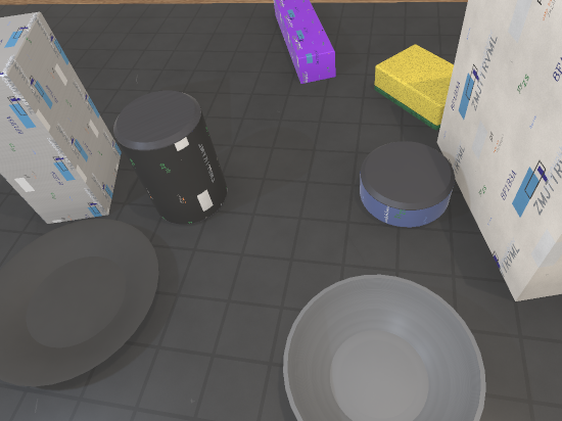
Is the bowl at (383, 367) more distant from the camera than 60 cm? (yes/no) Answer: No
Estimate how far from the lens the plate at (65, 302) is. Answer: 39 cm
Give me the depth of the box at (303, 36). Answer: 54 cm
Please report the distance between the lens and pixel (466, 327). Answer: 30 cm
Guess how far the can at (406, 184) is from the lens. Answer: 38 cm
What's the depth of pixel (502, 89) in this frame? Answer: 30 cm
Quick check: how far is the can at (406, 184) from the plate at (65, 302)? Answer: 32 cm
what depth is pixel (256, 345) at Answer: 35 cm
